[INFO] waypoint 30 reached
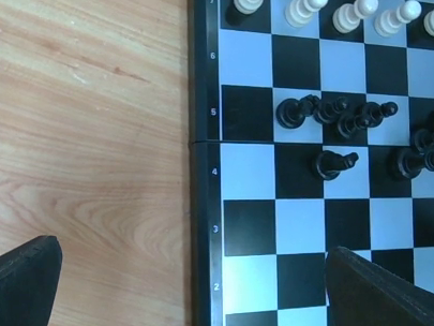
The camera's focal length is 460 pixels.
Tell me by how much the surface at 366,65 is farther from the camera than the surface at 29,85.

Measured from the camera, the surface at 366,65 sits behind the surface at 29,85 by 2.0 in.

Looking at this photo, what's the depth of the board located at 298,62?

In camera coordinates, the board located at 298,62 has a depth of 11.0 in.

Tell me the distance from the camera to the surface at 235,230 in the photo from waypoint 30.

The range from the camera to the surface at 235,230 in the photo from waypoint 30 is 10.1 in.

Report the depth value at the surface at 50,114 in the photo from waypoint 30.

Seen from the camera, the surface at 50,114 in the photo from waypoint 30 lies at a depth of 9.7 in.

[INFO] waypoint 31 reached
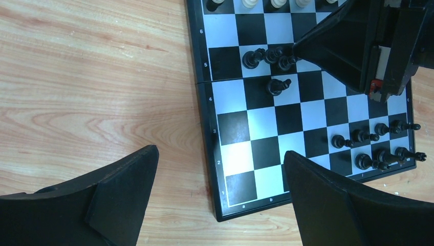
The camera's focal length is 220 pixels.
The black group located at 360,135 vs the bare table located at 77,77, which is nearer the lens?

Of the black group located at 360,135 and the bare table located at 77,77, the camera is closer to the bare table.

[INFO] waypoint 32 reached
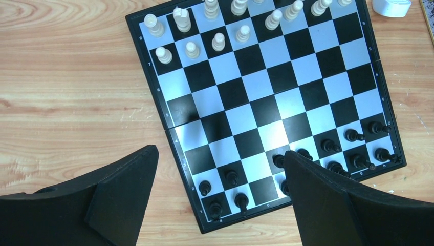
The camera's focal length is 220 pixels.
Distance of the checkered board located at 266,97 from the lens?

The distance from the camera to the checkered board located at 266,97 is 10.6 in.

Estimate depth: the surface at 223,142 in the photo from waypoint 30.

The z-distance from the camera to the surface at 223,142 in the photo from waypoint 30 is 10.2 in.

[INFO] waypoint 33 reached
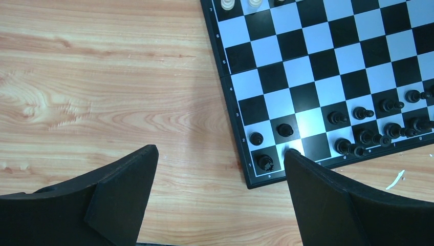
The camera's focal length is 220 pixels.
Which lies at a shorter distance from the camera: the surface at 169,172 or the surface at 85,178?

Between the surface at 169,172 and the surface at 85,178, the lens is nearest to the surface at 85,178.

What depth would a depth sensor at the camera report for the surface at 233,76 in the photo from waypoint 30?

The surface at 233,76 in the photo from waypoint 30 appears at a camera distance of 10.5 in.

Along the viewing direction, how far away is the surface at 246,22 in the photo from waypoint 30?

The camera is separated from the surface at 246,22 in the photo from waypoint 30 by 10.7 in.

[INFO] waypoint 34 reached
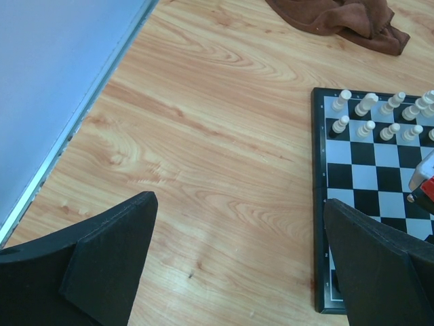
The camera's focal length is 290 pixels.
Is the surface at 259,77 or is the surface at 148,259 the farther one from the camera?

As for the surface at 259,77 and the surface at 148,259, the farther away is the surface at 259,77.

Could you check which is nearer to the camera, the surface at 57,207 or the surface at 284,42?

Between the surface at 284,42 and the surface at 57,207, the nearer to the camera turns out to be the surface at 57,207.

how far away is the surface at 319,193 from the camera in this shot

In this image, the depth of the surface at 319,193 is roughly 13.7 in.

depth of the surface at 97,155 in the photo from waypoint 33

The surface at 97,155 in the photo from waypoint 33 sits 11.3 in from the camera.

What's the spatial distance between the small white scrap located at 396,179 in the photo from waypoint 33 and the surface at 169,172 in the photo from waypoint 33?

Straight-line distance, the small white scrap located at 396,179 in the photo from waypoint 33 to the surface at 169,172 in the photo from waypoint 33: 11.7 in.

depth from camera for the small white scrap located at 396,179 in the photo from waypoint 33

From the lens, the small white scrap located at 396,179 in the photo from waypoint 33 is about 11.3 in away.

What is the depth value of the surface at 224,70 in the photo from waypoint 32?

Measured from the camera, the surface at 224,70 in the photo from waypoint 32 is 10.4 in away.

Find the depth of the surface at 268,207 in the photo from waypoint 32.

The surface at 268,207 in the photo from waypoint 32 appears at a camera distance of 11.0 in.

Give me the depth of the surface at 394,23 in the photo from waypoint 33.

The surface at 394,23 in the photo from waypoint 33 is at a depth of 10.2 in.

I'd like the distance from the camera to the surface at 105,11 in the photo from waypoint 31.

The range from the camera to the surface at 105,11 in the photo from waypoint 31 is 8.0 in.

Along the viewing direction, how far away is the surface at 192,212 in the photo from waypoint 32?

Seen from the camera, the surface at 192,212 in the photo from waypoint 32 lies at a depth of 11.6 in.

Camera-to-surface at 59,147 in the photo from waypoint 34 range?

The surface at 59,147 in the photo from waypoint 34 has a depth from the camera of 16.0 in.

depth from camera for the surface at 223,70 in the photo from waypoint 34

By my estimate, the surface at 223,70 in the photo from waypoint 34 is 16.6 in from the camera.

